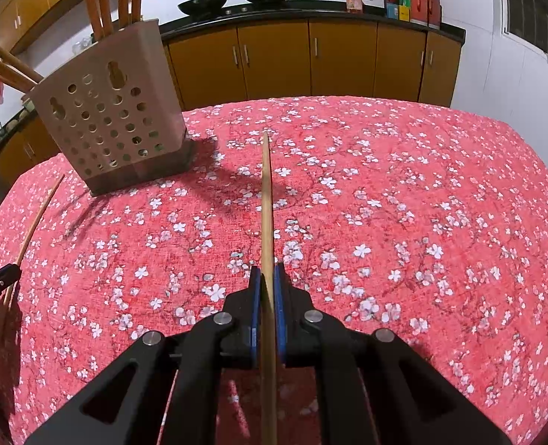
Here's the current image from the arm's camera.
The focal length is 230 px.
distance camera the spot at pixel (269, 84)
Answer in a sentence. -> The camera is separated from the spot at pixel (269, 84) by 114 cm.
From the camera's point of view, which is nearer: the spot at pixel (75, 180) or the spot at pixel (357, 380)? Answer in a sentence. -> The spot at pixel (75, 180) and the spot at pixel (357, 380) differ in depth, and the closer of them is the spot at pixel (357, 380).
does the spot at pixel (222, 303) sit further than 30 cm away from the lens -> no
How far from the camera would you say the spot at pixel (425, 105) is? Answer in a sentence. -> The distance between the camera and the spot at pixel (425, 105) comes out to 28 cm.
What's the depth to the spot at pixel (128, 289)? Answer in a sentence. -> In camera coordinates, the spot at pixel (128, 289) has a depth of 13 cm.
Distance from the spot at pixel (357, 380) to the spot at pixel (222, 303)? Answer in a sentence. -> Measured in 3D, the distance from the spot at pixel (222, 303) to the spot at pixel (357, 380) is 9 cm.
